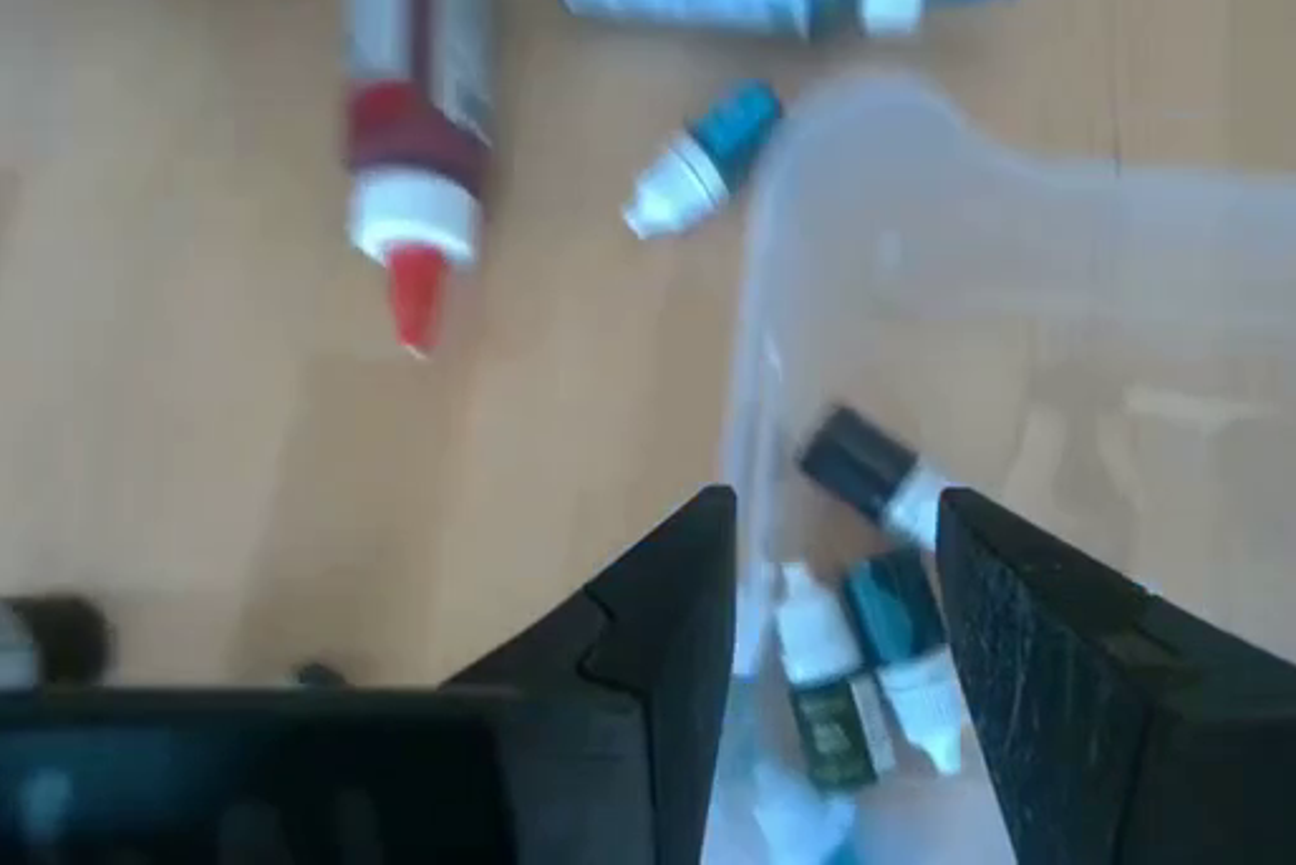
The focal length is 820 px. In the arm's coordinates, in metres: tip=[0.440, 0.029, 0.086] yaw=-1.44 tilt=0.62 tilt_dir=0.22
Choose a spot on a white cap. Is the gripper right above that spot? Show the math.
White cap: pixel (823, 659)
Going straight down, the gripper lands at: (825, 580)
Error right in the image ≈ -0.001 m
Error up in the image ≈ -0.016 m
Image right, in the arm's axes = (cos(yaw), sin(yaw)) = (cos(-1.44), sin(-1.44)) = (0.130, -0.991)
Image up, in the arm's axes = (-sin(yaw), cos(yaw)) = (0.991, 0.130)
Move = error right × image right + error up × image up = -0.001 × (0.130, -0.991) + (-0.016) × (0.991, 0.130) = (-0.016, -0.001) m
Goal = tip + move = (0.440, 0.029) + (-0.016, -0.001) = (0.424, 0.028) m
Length of the move = √((-0.016)² + (-0.001)²) = 0.016 m
Lined up (within 0.02 m)? 0.016 < 0.02, so yes
